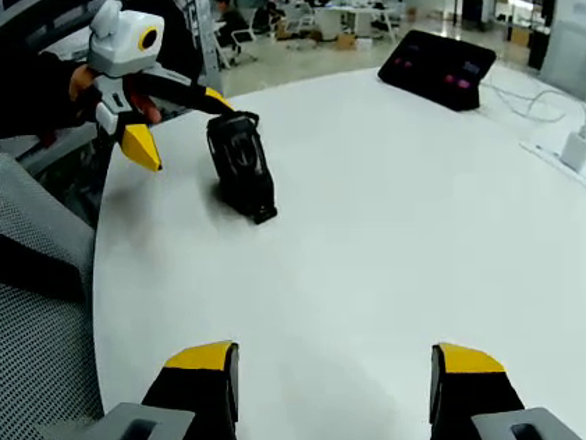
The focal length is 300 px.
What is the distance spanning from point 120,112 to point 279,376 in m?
0.262

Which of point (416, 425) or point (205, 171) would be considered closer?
point (416, 425)

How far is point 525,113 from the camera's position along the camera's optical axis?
419mm

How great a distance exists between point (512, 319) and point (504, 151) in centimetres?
26.9

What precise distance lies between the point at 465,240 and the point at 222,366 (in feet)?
0.742

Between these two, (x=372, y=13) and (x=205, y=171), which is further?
(x=372, y=13)

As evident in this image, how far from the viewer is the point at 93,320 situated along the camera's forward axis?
0.213 meters

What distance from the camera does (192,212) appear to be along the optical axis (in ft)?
0.995

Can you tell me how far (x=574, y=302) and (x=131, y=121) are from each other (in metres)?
0.423

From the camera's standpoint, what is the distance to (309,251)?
0.803 ft

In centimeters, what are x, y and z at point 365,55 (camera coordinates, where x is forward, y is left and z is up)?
(318.1, -85.2, 205.6)

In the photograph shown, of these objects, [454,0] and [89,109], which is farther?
[454,0]

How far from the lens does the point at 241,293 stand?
22.3 centimetres

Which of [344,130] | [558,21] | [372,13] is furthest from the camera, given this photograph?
[372,13]

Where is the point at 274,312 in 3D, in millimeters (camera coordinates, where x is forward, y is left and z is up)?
(207, 14, -67)

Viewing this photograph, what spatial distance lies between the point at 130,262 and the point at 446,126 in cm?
45.1

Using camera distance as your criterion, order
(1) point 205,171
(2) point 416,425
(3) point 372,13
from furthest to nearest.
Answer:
(3) point 372,13
(1) point 205,171
(2) point 416,425

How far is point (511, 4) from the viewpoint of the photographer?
310.9cm

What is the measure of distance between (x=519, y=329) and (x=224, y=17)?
443.7 cm

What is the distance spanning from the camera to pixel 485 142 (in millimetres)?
345

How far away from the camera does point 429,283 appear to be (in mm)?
204

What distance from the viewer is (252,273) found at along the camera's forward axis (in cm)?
23.6

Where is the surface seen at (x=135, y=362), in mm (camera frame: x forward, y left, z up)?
(183, 123, -108)
